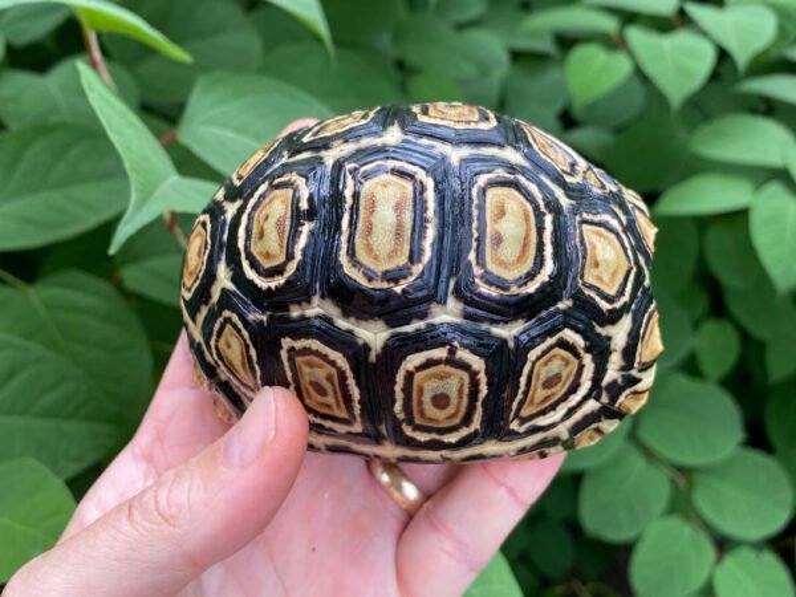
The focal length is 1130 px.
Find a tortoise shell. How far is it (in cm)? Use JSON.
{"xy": [429, 287], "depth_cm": 25.7}
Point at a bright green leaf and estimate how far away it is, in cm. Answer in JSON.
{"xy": [240, 116], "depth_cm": 32.3}
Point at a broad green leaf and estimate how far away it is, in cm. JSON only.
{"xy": [142, 165], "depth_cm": 26.4}
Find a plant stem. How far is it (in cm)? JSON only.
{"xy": [97, 56], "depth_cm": 32.8}
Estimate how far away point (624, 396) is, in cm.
29.2
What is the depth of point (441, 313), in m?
0.26
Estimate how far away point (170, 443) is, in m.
0.32
